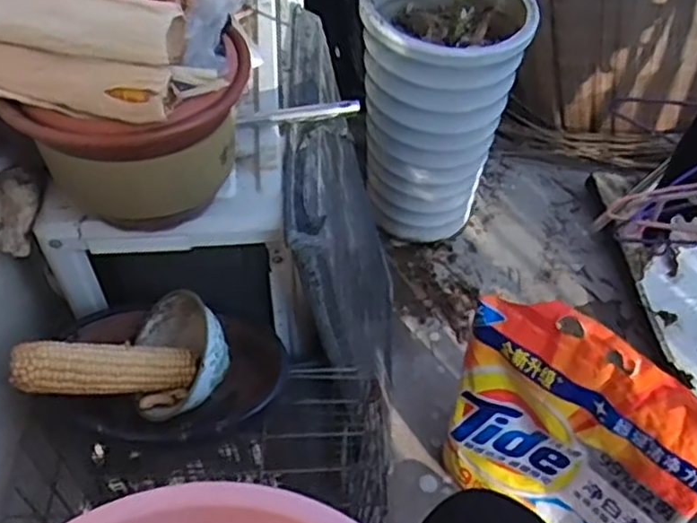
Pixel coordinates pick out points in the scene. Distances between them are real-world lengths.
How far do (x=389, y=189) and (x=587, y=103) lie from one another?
1.603 ft

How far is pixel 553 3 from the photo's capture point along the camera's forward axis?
1.309 m

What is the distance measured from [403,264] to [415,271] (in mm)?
29

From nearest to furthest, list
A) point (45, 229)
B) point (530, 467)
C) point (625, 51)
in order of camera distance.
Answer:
point (45, 229)
point (530, 467)
point (625, 51)

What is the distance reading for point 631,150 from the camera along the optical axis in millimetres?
1495

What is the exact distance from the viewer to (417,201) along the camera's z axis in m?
1.267

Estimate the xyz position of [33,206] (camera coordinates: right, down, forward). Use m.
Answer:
(-0.287, -0.050, 0.655)

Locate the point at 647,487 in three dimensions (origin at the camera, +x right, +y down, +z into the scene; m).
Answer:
(0.351, 0.266, 0.804)

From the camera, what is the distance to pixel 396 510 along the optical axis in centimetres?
104.2

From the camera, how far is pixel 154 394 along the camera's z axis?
67.3cm

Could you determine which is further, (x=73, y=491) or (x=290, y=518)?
(x=73, y=491)

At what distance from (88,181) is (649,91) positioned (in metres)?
1.184

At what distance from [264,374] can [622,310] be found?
826 millimetres

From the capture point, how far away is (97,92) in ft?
1.624

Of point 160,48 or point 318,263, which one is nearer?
point 160,48

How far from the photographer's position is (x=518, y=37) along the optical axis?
1059mm

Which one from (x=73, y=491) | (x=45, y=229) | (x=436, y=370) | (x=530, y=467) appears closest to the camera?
(x=45, y=229)

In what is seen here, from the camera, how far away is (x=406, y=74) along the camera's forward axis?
3.540 ft

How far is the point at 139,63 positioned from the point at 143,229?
195 mm

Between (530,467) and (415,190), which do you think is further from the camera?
(415,190)

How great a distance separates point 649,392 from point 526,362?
153 mm

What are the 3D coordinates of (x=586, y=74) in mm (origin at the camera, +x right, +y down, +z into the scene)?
(481, -377, 1397)

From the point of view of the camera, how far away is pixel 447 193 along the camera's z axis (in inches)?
51.11
